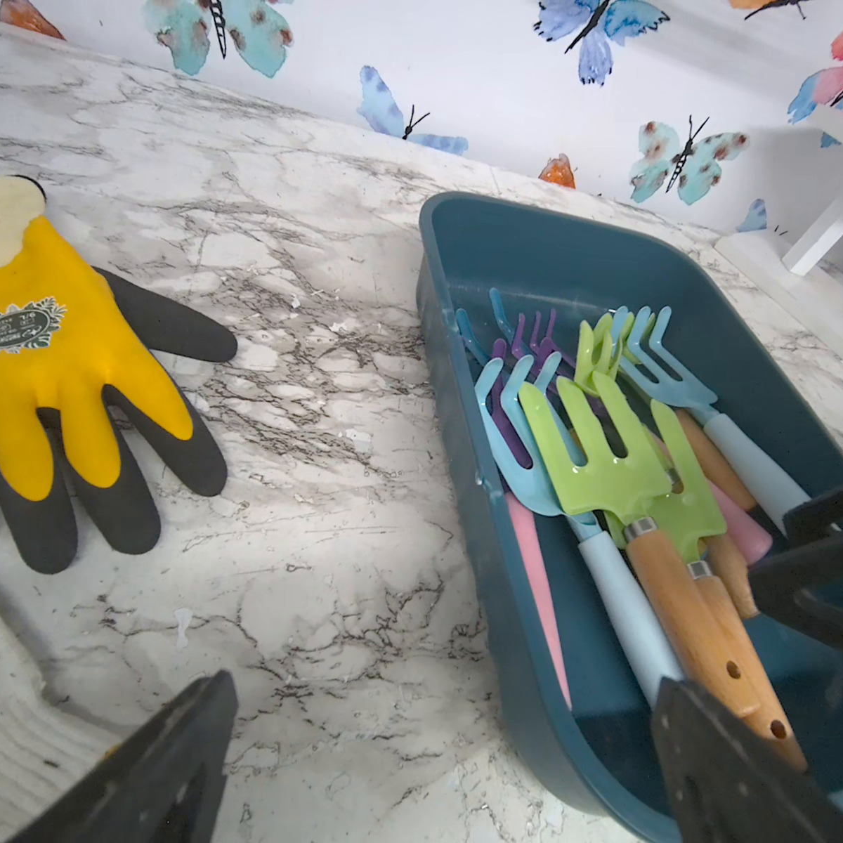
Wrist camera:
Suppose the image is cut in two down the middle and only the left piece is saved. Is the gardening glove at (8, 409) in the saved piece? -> yes
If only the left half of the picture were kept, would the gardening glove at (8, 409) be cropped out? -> no
